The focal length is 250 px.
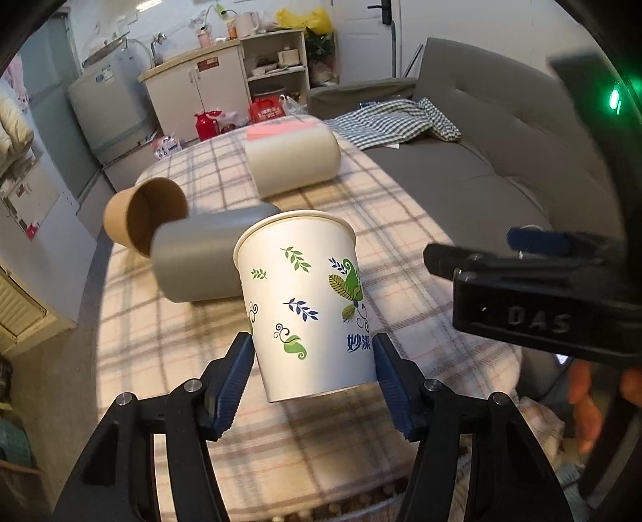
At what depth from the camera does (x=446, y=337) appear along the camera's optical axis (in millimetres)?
169

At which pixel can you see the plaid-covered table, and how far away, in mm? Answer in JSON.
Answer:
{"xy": [401, 225], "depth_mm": 239}

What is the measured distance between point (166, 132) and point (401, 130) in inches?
64.77

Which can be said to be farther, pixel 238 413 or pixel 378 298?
pixel 378 298

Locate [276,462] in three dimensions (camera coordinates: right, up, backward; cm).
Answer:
(-2.4, -12.6, -12.9)

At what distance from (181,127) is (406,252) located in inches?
75.49

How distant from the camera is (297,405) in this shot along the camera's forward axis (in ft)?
0.501

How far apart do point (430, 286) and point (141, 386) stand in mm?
267

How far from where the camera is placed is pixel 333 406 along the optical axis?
0.494 ft

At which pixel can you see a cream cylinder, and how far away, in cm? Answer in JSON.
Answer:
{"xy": [293, 161], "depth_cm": 24.0}

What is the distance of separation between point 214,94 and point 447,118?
1518 mm

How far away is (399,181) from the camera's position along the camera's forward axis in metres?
0.608

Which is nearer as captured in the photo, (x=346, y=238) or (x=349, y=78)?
(x=346, y=238)

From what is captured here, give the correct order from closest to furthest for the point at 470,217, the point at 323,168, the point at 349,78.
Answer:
the point at 323,168, the point at 470,217, the point at 349,78

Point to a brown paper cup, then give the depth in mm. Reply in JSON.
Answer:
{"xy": [145, 217], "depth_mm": 267}

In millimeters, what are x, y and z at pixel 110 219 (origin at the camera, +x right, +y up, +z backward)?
(-226, 62, -204)

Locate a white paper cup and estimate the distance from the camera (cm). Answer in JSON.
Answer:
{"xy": [309, 305], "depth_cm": 9.6}

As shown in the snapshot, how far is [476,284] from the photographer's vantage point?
0.065 metres

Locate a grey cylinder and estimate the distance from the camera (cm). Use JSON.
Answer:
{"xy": [201, 261], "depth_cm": 16.0}

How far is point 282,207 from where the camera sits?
0.270m

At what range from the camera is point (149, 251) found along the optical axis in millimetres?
225

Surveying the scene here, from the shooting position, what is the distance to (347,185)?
11.21 inches
